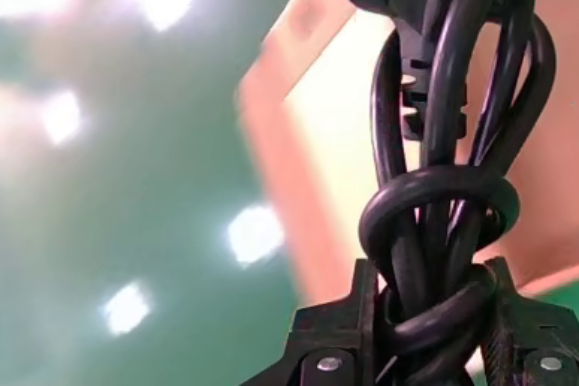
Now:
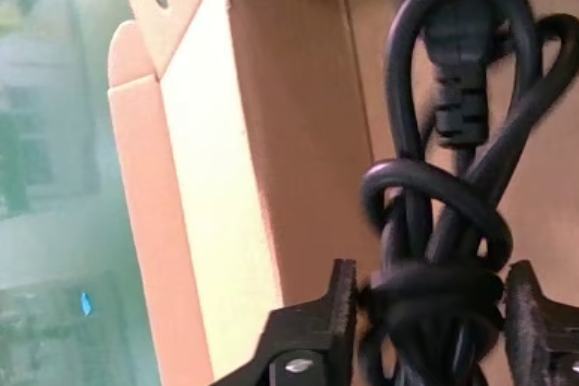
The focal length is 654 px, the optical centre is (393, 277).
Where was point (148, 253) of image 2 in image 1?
[311, 170]
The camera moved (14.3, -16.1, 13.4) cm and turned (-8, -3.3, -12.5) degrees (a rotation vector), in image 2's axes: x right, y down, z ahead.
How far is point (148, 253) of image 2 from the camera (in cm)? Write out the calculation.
Match in image 1: (311, 170)
Lens distortion: small
Without the rotation = (311, 170) rotated by (8, 3.3, 12.5) degrees = (383, 63)
Parallax in x = 383 - 148 = 235 px
Pixels from centre = 383 - 393 = -10 px
Depth = (focal length · move right - pixels from centre · move ahead) / parallax = (654 · 14.3 - (-10) · 13.4) / 235 = (9352.2 - (-134)) / 235 = 9486.2 / 235 = 40.4 cm
